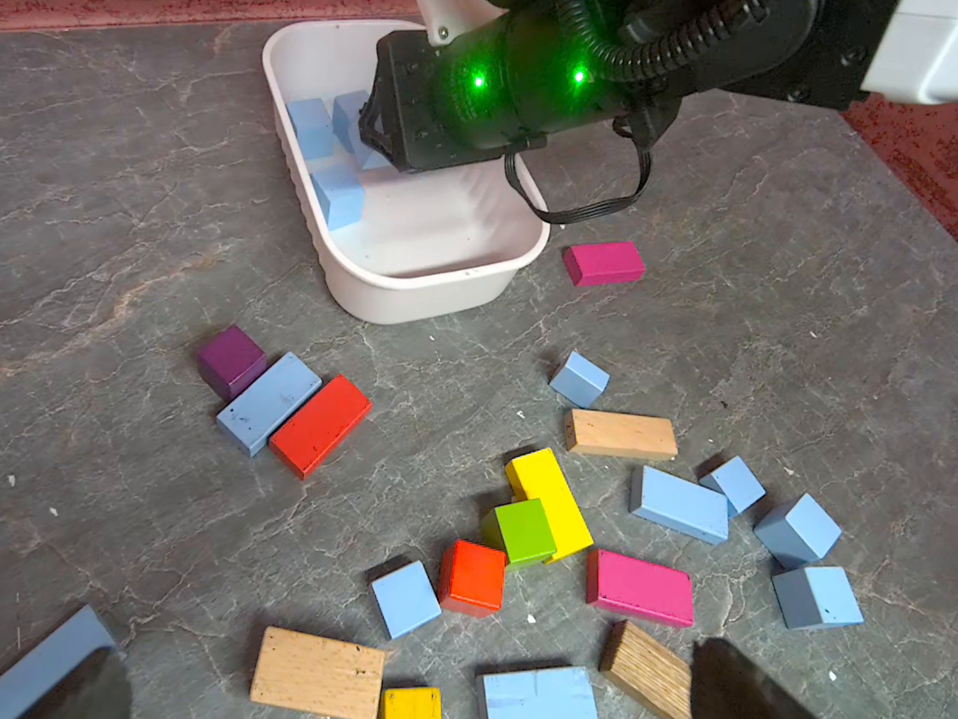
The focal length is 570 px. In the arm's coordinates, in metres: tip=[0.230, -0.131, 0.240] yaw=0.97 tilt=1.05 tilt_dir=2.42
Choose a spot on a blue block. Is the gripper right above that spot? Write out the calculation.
Blue block: at (289, 381)
Spot straight below the gripper: (321, 714)
Gap right in the picture ≈ -0.032 m
Gap up in the picture ≈ 0.167 m
Picture right, in the arm's axes = (cos(yaw), sin(yaw)) = (cos(0.97), sin(0.97)) = (0.565, 0.825)
Picture up, in the arm's axes = (-sin(yaw), cos(yaw)) = (-0.825, 0.565)
Move = gap right · picture right + gap up · picture up = -0.032 · (0.565, 0.825) + 0.167 · (-0.825, 0.565) = (-0.156, 0.068) m
Target = tip + move = (0.230, -0.131) + (-0.156, 0.068) = (0.074, -0.063) m
Distance to move = √((-0.156)² + 0.068²) = 0.170 m
Lined up (within 0.02 m)? 0.170 ≥ 0.02, so no
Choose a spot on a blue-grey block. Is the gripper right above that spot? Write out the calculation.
Blue-grey block: at (815, 590)
Spot straight below the gripper: (321, 714)
Gap right in the picture ≈ 0.293 m
Gap up in the picture ≈ 0.060 m
Picture right, in the arm's axes = (cos(yaw), sin(yaw)) = (cos(0.97), sin(0.97)) = (0.565, 0.825)
Picture up, in the arm's axes = (-sin(yaw), cos(yaw)) = (-0.825, 0.565)
Move = gap right · picture right + gap up · picture up = 0.293 · (0.565, 0.825) + 0.060 · (-0.825, 0.565) = (0.116, 0.276) m
Target = tip + move = (0.230, -0.131) + (0.116, 0.276) = (0.346, 0.145) m
Distance to move = √(0.116² + 0.276²) = 0.299 m
Lined up (within 0.02 m)? 0.299 ≥ 0.02, so no
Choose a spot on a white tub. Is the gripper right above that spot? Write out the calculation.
White tub: at (447, 233)
Spot straight below the gripper: (321, 714)
Gap right in the picture ≈ 0.078 m
Gap up in the picture ≈ 0.311 m
Picture right, in the arm's axes = (cos(yaw), sin(yaw)) = (cos(0.97), sin(0.97)) = (0.565, 0.825)
Picture up, in the arm's axes = (-sin(yaw), cos(yaw)) = (-0.825, 0.565)
Move = gap right · picture right + gap up · picture up = 0.078 · (0.565, 0.825) + 0.311 · (-0.825, 0.565) = (-0.213, 0.240) m
Target = tip + move = (0.230, -0.131) + (-0.213, 0.240) = (0.017, 0.109) m
Distance to move = √((-0.213)² + 0.240²) = 0.321 m
Lined up (within 0.02 m)? 0.321 ≥ 0.02, so no
